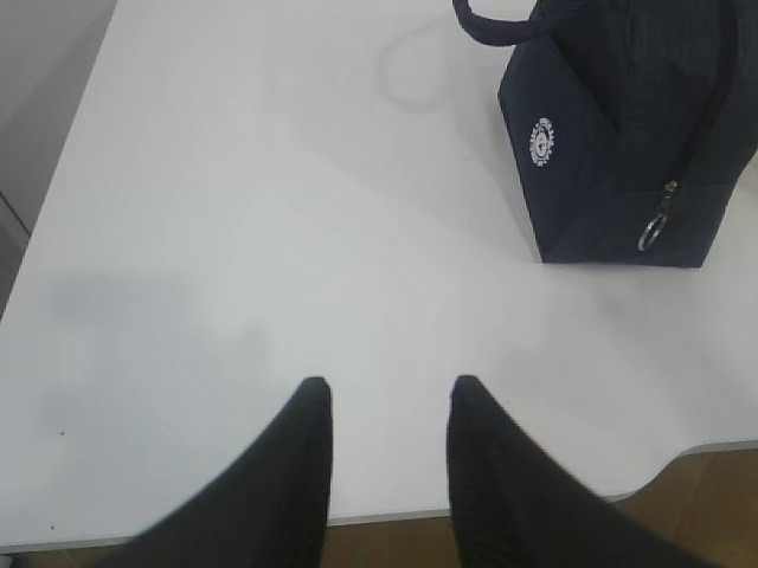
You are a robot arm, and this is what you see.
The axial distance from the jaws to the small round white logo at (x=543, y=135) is 32.2 cm.
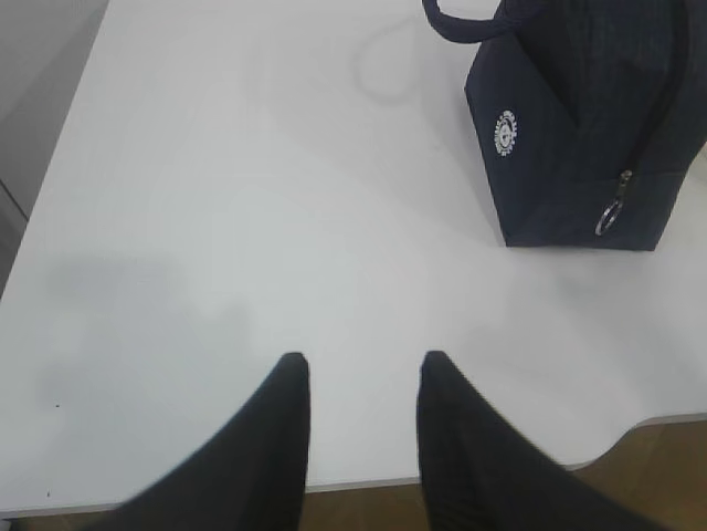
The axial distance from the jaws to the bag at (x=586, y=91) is 22.0 cm.
